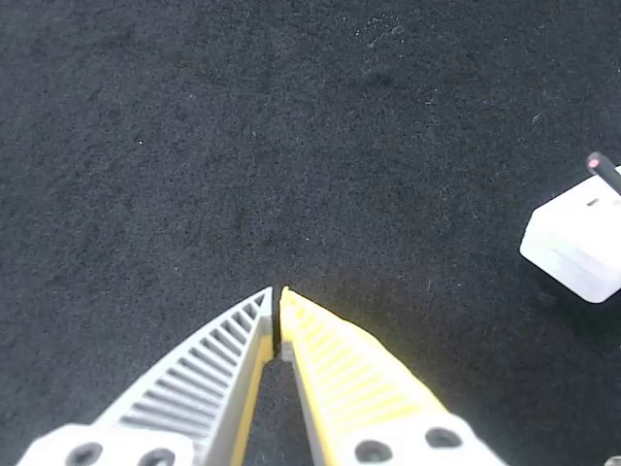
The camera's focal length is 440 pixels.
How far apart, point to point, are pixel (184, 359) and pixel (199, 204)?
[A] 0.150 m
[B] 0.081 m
B
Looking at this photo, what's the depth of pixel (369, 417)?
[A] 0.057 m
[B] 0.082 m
B
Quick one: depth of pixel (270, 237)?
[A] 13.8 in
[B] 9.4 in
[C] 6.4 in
C
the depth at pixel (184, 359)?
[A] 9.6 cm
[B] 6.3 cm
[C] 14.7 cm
A
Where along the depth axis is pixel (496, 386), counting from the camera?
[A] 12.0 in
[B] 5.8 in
B
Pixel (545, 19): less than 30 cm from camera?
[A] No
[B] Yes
B
